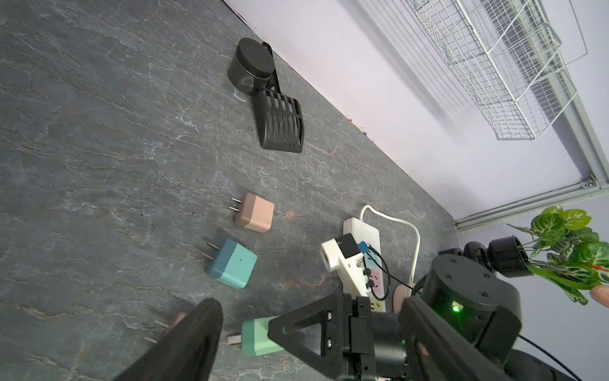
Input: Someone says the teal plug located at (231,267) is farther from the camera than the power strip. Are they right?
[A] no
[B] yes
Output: A
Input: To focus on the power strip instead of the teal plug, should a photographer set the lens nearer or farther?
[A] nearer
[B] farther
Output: B
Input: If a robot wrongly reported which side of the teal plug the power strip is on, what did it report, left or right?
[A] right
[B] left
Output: B
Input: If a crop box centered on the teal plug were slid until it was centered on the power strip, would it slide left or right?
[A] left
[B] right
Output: B
